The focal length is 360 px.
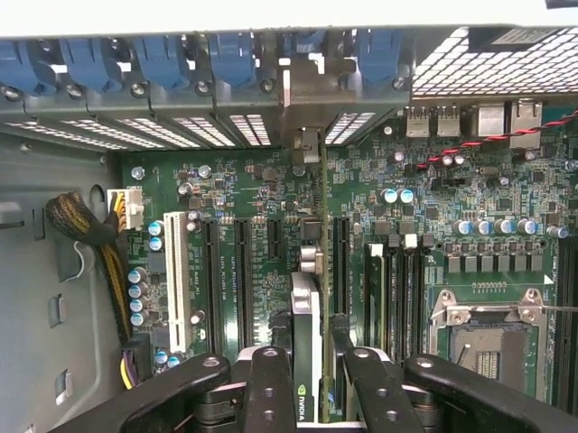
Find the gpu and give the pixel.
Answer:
(305, 302)

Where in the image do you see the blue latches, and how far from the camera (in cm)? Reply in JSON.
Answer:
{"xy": [162, 59], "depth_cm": 9.7}

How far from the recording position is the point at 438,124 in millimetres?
205

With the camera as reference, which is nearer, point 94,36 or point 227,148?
point 94,36

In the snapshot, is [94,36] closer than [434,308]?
Yes

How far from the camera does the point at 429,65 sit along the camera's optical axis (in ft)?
0.45

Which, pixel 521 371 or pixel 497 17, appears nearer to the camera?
pixel 497 17

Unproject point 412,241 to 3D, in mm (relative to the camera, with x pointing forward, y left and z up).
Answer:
(206, -72, -12)

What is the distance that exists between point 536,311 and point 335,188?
0.500 ft

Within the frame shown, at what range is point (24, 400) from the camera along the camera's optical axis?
5.83 inches

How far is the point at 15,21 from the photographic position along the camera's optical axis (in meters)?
0.07

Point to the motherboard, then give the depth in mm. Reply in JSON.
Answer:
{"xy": [243, 207], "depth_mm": 223}

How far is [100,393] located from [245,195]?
0.472 ft

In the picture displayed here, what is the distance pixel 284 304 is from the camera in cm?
22.8

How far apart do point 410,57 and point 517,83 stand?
90mm

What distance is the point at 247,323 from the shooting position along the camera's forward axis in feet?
0.75

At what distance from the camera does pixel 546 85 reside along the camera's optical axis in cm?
17.0

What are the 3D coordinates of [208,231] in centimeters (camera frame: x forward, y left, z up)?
(21.8, 4.9, -0.6)

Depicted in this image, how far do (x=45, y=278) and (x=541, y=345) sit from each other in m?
0.29

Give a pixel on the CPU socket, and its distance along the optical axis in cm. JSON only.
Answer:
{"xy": [487, 335], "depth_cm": 22.8}

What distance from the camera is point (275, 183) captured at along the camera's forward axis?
0.22 meters
